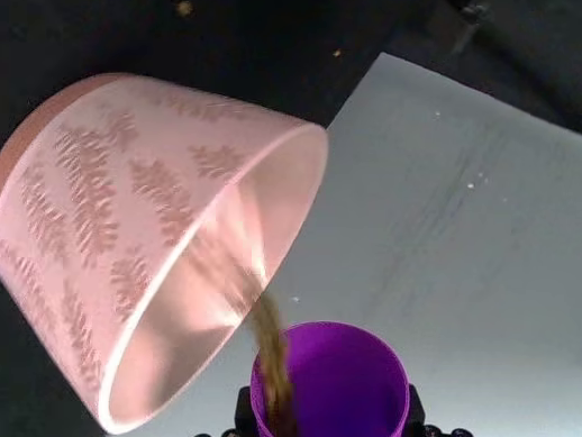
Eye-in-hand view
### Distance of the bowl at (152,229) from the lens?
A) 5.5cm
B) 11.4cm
B

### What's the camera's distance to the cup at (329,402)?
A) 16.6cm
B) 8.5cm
A

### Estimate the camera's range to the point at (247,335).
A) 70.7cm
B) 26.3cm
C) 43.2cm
A

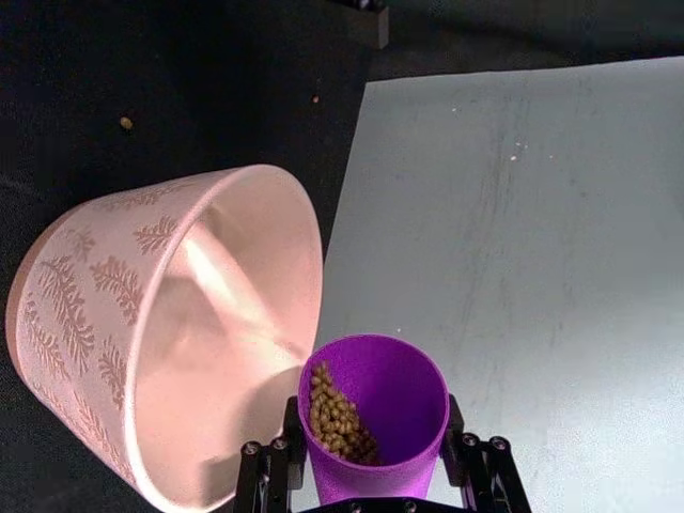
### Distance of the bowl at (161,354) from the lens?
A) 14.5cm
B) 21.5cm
B

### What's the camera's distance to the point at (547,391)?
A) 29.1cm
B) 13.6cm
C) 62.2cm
C

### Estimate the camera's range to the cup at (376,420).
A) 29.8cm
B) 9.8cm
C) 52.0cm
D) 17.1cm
D

